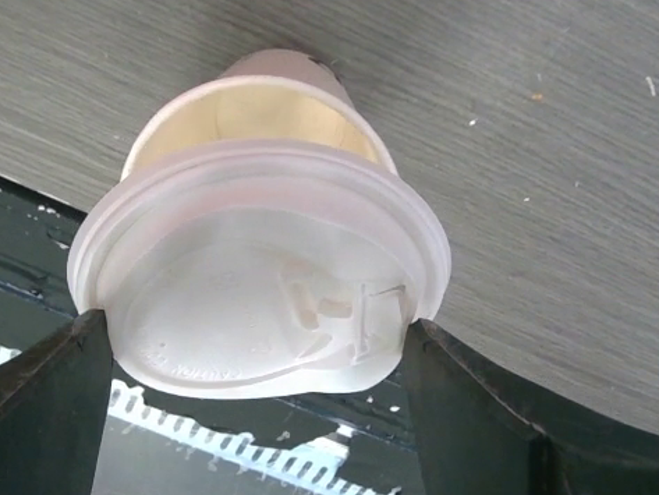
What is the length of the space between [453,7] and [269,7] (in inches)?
3.08

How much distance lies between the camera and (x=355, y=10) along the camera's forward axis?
0.262 meters

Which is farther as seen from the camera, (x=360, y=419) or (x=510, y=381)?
(x=360, y=419)

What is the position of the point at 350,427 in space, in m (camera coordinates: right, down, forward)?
(0.012, 0.112, 0.378)

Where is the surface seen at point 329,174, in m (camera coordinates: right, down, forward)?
(0.000, -0.016, 0.131)

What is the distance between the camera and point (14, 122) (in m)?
0.283

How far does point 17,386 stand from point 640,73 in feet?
0.920

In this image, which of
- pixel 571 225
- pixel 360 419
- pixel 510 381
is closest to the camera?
pixel 510 381

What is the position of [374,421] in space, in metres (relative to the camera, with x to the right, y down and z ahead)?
(0.027, 0.108, 0.376)

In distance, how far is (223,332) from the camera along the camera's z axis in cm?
13.8

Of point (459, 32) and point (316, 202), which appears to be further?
point (459, 32)

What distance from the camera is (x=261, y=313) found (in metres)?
0.137

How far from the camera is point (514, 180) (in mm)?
301

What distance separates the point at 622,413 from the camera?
37.5 cm

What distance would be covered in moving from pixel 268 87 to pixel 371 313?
0.072 m

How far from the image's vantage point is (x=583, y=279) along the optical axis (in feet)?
1.079

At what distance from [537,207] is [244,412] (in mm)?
206

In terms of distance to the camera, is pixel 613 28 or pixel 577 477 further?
pixel 613 28

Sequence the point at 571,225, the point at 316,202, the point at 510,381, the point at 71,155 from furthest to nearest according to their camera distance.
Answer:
the point at 571,225, the point at 71,155, the point at 316,202, the point at 510,381

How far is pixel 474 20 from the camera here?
265 millimetres

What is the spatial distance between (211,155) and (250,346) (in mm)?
46

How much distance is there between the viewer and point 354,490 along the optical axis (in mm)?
405
